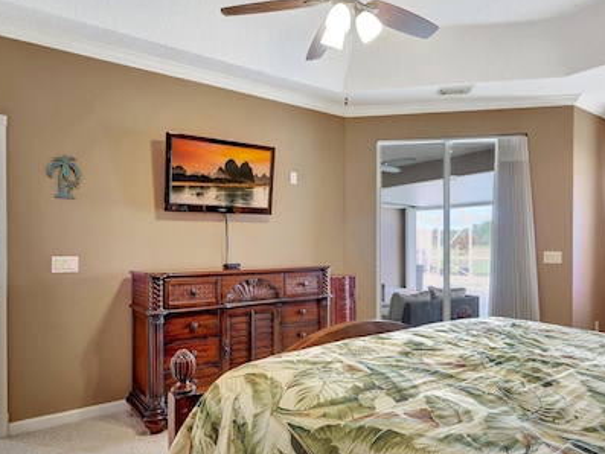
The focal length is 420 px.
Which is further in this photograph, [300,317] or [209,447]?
[300,317]

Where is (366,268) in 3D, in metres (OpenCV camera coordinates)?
(0.72, 0.48, 4.66)

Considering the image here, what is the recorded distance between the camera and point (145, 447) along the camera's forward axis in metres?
2.63

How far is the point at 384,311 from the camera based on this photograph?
15.6 feet

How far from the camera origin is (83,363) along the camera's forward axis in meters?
3.09

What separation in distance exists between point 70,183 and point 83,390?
1.58 m

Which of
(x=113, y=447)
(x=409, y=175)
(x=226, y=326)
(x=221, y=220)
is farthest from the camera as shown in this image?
(x=409, y=175)

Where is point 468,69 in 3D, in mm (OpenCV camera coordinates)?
(1503, -1416, 3915)

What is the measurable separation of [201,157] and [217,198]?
381 millimetres

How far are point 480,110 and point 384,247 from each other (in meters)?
1.76

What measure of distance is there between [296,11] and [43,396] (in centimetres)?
357

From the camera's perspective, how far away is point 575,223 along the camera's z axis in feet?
14.2

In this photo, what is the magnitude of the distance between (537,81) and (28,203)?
435 cm

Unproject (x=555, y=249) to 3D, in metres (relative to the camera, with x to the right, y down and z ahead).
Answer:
(2.59, 0.24, 4.32)

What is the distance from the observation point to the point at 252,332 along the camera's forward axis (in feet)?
11.0

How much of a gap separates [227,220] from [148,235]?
75cm

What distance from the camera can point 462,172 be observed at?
4.69 meters

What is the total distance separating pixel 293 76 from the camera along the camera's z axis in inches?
156

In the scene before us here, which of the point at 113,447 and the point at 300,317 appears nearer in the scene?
the point at 113,447

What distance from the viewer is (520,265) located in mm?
4333

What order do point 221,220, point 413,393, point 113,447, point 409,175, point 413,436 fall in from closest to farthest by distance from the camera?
point 413,436
point 413,393
point 113,447
point 221,220
point 409,175

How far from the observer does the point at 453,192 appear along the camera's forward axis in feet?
15.4

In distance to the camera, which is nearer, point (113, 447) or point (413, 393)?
point (413, 393)
